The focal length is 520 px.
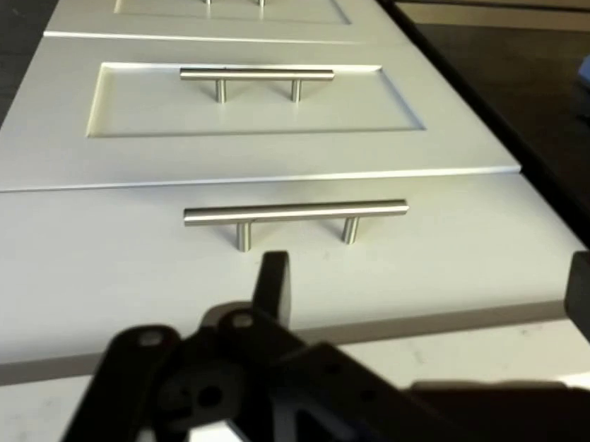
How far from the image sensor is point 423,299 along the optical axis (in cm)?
33.9

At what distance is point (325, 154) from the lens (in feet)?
1.575

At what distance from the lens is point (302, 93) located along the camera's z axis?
58.4cm

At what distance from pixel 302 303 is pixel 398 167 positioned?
0.628 feet

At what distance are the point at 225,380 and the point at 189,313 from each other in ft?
0.692

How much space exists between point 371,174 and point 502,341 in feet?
0.698

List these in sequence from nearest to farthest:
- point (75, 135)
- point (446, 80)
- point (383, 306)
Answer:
point (383, 306) < point (75, 135) < point (446, 80)

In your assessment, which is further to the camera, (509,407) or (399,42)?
(399,42)

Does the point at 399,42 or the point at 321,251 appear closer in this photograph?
the point at 321,251

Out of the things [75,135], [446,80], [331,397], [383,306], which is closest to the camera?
[331,397]

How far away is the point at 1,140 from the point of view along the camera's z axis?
1.509 ft

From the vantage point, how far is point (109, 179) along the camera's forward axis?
42.3 cm

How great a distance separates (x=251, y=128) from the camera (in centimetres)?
51.4

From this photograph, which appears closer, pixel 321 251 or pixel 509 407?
pixel 509 407

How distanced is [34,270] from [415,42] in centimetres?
60.2

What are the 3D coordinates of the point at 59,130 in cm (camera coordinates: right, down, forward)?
(-20.9, -8.1, 48.0)

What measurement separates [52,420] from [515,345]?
23.6 cm

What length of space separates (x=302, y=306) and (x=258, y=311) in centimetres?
21.3

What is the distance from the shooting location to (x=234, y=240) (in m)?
0.375

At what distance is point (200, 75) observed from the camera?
0.542 m

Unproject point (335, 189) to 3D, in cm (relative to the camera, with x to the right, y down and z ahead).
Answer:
(3.4, -2.7, 43.6)

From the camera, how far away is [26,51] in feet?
3.612

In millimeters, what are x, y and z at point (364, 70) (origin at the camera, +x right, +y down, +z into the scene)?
(88, -191, 652)
